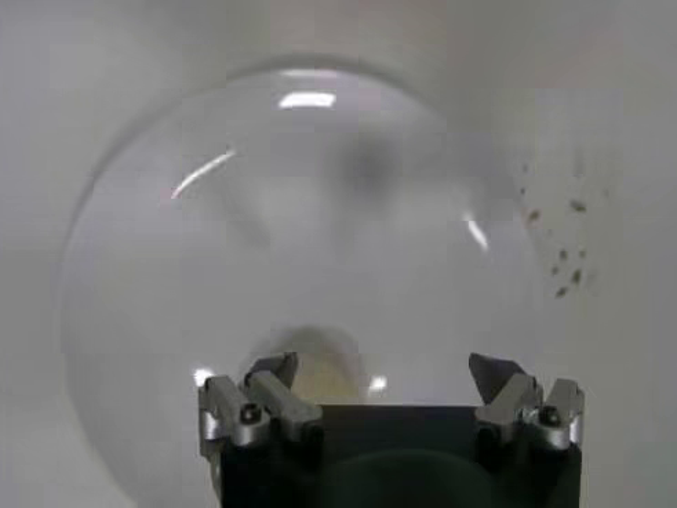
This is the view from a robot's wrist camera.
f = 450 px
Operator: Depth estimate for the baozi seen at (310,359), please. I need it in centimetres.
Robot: The camera is 31.3 centimetres from the baozi seen at (310,359).
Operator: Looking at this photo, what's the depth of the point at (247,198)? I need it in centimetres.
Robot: Close to 31.1 centimetres.
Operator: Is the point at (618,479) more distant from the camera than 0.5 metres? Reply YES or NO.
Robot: NO.
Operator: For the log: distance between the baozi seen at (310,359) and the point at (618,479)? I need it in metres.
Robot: The distance is about 0.274 metres.
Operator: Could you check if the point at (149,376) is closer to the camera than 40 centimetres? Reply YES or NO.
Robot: YES.
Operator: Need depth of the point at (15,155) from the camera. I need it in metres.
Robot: Somewhere near 0.298 metres.
